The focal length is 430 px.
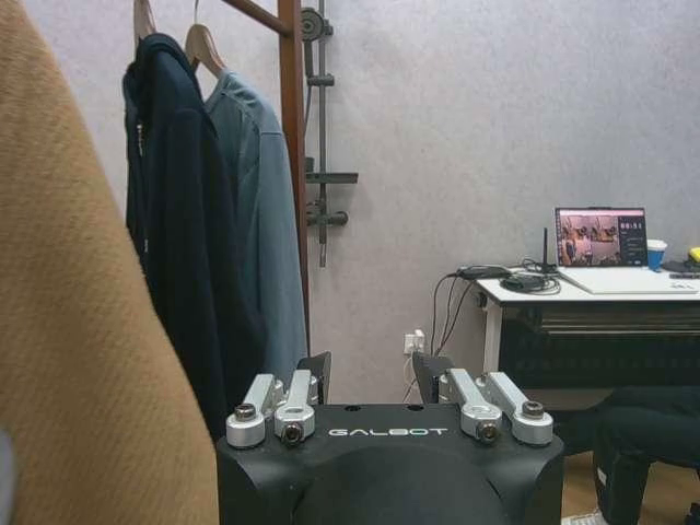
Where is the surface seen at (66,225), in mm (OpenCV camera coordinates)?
(-136, -20, 202)

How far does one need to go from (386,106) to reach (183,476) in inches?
65.42

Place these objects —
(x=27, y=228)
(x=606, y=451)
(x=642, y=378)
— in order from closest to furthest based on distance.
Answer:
(x=27, y=228), (x=606, y=451), (x=642, y=378)

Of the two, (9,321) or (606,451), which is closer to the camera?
(9,321)

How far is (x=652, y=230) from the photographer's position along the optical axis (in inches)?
70.70

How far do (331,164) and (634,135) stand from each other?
123.1 cm

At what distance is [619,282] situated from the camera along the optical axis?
1.44 meters

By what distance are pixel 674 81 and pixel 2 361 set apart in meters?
2.21

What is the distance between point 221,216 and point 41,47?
0.23 meters

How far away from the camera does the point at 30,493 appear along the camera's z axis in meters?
0.20

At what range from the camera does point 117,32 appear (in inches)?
64.66

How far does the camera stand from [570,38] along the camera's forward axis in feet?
5.42

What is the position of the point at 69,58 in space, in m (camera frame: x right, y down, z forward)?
(-1.100, -0.813, 1.659)

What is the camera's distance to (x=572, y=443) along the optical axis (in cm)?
145.4

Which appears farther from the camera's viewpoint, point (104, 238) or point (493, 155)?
point (493, 155)

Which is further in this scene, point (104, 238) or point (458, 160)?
point (458, 160)

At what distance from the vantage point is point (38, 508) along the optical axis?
203mm

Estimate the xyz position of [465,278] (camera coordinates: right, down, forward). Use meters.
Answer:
(0.416, 0.040, 1.579)

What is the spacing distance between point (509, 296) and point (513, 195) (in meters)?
0.60

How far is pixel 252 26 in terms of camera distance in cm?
161.9

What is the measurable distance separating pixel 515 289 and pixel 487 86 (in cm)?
83.4

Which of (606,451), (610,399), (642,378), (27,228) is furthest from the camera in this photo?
(642,378)

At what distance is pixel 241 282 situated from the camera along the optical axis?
1.475 feet
